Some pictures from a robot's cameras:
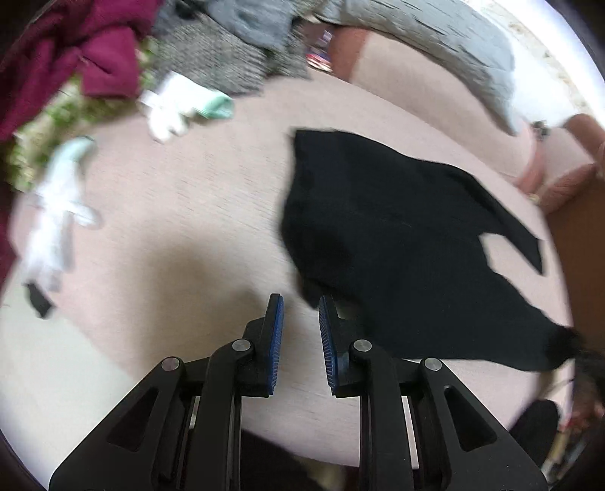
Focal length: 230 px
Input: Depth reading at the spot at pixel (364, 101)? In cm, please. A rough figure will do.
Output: 42
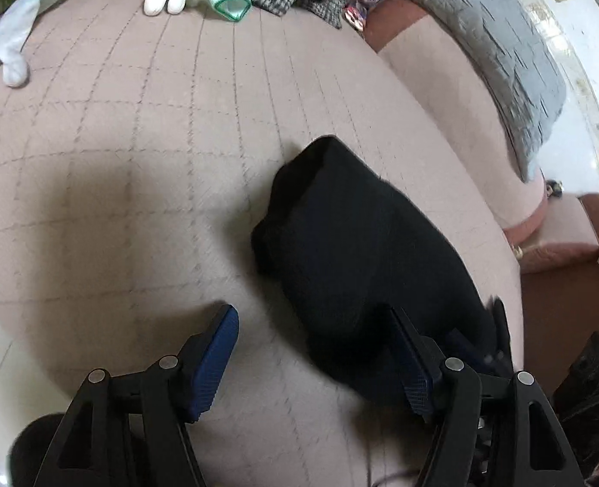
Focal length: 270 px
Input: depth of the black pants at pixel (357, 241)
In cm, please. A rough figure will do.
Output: 14
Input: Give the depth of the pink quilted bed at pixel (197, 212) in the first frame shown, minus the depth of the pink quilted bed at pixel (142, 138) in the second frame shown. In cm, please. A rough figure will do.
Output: 7
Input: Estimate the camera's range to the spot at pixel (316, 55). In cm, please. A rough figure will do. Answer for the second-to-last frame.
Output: 48
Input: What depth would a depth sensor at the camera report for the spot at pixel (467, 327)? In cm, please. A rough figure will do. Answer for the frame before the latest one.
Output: 18
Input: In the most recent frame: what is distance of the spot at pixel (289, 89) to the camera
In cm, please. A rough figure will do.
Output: 21
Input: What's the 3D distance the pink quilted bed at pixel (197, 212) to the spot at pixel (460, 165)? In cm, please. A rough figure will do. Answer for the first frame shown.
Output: 50
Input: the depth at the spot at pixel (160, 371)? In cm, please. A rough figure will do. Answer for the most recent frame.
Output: 7
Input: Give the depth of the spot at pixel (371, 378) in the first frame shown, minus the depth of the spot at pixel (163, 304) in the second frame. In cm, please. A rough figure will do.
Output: -4
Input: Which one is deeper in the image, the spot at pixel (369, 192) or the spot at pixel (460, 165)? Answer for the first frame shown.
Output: spot at pixel (460, 165)
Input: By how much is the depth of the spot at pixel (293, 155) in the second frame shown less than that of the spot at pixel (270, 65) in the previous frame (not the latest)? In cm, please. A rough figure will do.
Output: 15
